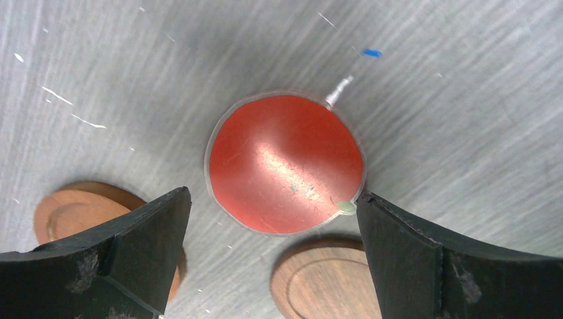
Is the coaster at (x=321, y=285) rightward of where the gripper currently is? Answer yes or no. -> yes
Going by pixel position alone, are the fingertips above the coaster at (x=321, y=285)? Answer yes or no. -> yes
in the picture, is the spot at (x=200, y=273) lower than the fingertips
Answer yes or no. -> yes
